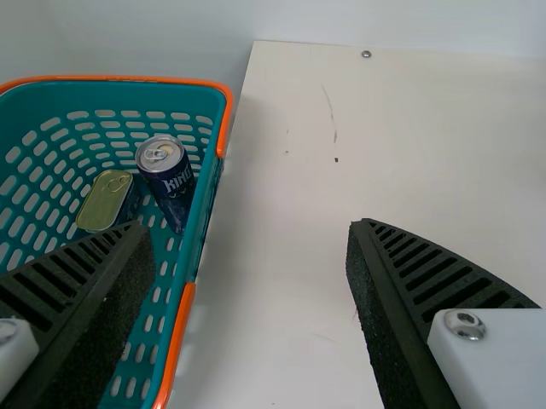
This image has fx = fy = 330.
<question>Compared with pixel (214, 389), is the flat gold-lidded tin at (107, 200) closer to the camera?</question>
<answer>No.</answer>
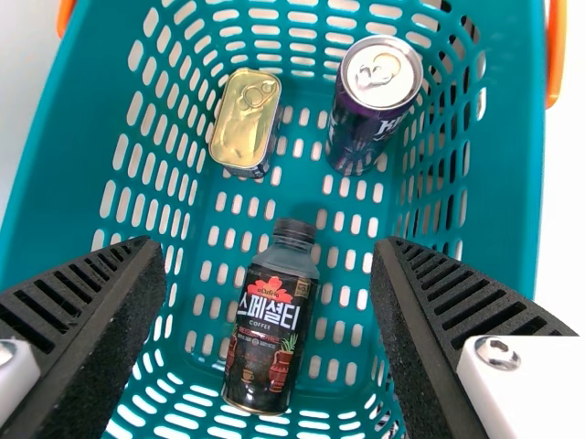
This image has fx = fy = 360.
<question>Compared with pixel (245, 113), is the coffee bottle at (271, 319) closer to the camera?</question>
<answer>Yes.</answer>
